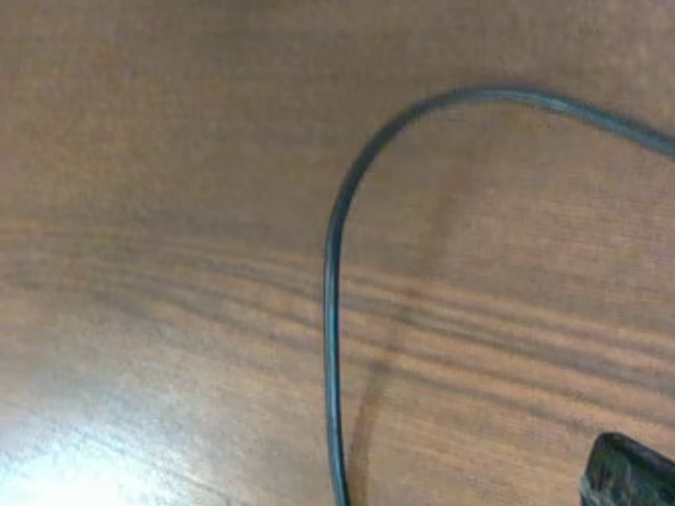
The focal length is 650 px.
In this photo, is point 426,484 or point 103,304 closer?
point 426,484

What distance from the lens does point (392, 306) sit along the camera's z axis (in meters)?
0.258

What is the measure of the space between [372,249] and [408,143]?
1.77 inches

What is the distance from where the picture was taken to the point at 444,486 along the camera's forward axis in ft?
0.791

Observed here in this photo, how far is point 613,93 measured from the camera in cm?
23.6

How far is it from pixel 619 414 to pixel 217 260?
169 millimetres

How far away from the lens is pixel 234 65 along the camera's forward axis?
304mm

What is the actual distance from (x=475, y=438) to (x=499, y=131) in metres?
0.113

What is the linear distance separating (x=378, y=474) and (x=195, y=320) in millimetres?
105

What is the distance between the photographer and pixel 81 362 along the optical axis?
12.54 inches

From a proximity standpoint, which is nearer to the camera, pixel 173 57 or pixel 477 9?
pixel 477 9

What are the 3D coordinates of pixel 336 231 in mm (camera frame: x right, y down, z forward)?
(-1, -9, 271)

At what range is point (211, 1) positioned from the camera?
315 mm

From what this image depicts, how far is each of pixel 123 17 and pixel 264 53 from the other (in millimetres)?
97

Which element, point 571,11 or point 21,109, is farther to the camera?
point 21,109

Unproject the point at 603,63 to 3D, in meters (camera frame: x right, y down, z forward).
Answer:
(0.093, -0.067, 0.238)

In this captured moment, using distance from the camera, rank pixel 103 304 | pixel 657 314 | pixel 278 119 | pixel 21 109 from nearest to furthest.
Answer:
1. pixel 657 314
2. pixel 278 119
3. pixel 103 304
4. pixel 21 109

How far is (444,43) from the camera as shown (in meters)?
0.263

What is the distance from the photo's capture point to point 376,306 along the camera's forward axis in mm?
260

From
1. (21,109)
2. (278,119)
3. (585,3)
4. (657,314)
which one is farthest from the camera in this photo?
(21,109)

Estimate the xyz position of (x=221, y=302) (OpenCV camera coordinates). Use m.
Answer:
(-0.052, 0.022, 0.290)

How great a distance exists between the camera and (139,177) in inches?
12.55
